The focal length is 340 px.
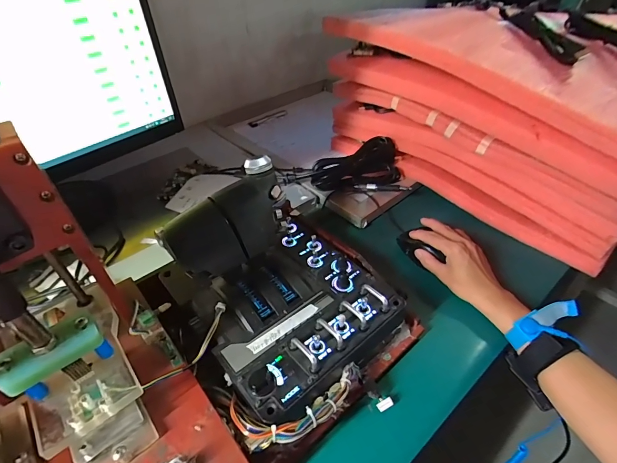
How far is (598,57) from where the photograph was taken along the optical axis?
0.476 metres

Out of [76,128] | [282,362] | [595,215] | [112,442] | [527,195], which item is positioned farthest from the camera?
[76,128]

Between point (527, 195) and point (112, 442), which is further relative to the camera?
point (527, 195)

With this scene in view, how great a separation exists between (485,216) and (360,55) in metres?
0.348

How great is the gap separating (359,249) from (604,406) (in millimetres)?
312

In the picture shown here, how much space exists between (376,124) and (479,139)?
8.25 inches

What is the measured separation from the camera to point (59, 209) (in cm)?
23.4

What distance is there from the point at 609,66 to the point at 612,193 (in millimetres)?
202

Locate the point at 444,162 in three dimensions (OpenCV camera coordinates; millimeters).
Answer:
(220, -112, 557)

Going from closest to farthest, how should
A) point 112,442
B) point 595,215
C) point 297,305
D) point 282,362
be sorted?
point 112,442
point 282,362
point 297,305
point 595,215

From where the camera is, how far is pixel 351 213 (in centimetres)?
55.2

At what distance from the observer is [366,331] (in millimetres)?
332

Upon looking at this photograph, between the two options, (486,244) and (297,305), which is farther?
(486,244)

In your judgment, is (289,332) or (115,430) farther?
(289,332)

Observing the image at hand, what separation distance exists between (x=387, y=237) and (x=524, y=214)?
19.3 centimetres

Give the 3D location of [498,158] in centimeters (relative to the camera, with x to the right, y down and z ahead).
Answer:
(26.1, -10.0, 47.2)

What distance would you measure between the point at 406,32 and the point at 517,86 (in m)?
0.173

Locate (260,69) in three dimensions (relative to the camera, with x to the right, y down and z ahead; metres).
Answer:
(-0.123, -0.418, 0.886)

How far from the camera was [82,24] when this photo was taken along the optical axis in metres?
0.485

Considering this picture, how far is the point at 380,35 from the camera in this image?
0.504 metres

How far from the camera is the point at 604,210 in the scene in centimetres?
40.1

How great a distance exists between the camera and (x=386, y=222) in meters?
0.563

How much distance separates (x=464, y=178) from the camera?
53.8 centimetres
